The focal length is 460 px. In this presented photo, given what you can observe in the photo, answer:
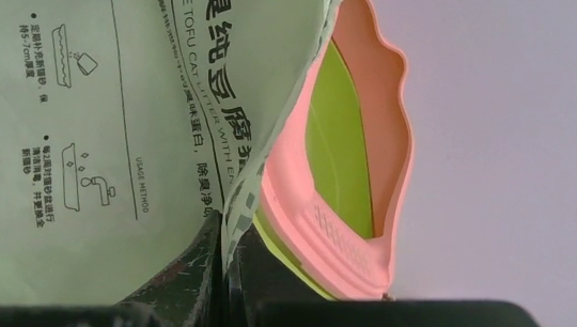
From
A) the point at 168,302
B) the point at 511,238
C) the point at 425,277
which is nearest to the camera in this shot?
the point at 168,302

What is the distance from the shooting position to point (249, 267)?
0.096m

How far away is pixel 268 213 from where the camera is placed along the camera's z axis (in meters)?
0.317

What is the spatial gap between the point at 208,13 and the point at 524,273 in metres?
0.718

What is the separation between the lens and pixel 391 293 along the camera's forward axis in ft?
2.640

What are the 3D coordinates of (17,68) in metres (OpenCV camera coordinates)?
(-0.109, -0.038, 0.175)

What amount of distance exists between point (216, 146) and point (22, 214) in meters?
0.095

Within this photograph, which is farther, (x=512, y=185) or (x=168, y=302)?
(x=512, y=185)

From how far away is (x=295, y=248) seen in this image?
336 mm

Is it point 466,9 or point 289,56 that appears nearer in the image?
point 289,56

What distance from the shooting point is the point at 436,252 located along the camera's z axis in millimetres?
752

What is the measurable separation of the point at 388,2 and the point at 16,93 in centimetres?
54.6

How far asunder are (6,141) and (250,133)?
0.109 m

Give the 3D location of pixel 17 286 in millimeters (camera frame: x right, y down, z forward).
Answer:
(-117, 53, 189)

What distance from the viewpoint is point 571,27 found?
0.582 metres

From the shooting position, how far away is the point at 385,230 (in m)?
0.511

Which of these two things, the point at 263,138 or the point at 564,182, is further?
the point at 564,182

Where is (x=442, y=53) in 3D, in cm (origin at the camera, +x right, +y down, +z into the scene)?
(20.4, -14.6, 63.5)

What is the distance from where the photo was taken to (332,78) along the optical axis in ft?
2.130

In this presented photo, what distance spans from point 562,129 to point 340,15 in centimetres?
32.4

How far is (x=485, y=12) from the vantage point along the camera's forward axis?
60.1 centimetres

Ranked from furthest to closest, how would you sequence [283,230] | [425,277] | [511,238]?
[425,277] > [511,238] > [283,230]

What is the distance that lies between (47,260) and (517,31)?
23.62 inches
